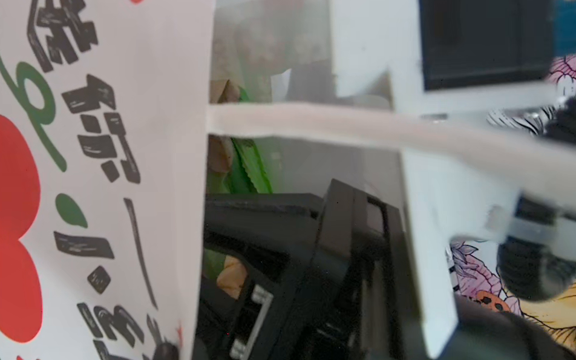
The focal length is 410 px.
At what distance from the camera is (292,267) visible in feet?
0.382

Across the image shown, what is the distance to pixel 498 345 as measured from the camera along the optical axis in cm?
13.0

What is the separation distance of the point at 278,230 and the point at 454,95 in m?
0.055

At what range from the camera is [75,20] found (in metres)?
0.085

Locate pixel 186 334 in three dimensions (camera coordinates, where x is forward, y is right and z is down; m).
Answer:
(0.086, -0.022, 0.030)

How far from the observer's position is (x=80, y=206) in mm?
99

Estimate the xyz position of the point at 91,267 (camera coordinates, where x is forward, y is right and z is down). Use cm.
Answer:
(10.2, -5.2, 2.2)

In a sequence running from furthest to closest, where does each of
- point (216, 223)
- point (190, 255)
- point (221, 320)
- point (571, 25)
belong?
point (221, 320) > point (216, 223) > point (571, 25) > point (190, 255)

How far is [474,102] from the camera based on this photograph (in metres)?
0.104

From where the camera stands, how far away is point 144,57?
0.080 meters

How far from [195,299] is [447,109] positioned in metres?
0.069

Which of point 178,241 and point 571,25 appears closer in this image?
point 178,241

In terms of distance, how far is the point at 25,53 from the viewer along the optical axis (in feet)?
0.313

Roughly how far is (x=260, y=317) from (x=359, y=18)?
8.0 cm

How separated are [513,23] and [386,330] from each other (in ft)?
0.226

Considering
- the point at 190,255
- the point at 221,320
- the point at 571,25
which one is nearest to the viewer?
the point at 190,255

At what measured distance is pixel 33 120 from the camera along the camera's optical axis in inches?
3.93

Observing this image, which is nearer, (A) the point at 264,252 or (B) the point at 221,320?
(A) the point at 264,252

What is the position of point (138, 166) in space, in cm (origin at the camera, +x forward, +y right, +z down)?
(8.8, -3.4, -0.3)

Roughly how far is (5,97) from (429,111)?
11.5 centimetres

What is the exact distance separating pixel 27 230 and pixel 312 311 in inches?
3.41

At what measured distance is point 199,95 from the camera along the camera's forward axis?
77 mm

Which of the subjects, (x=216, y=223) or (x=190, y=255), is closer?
(x=190, y=255)
